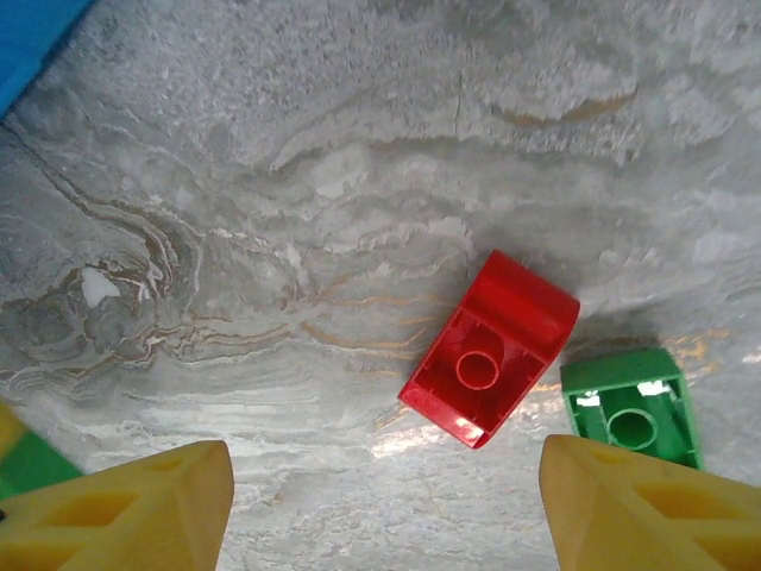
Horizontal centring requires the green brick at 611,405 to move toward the left.
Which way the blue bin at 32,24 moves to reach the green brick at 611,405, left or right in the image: right.
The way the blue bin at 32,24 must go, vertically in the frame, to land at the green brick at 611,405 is down.
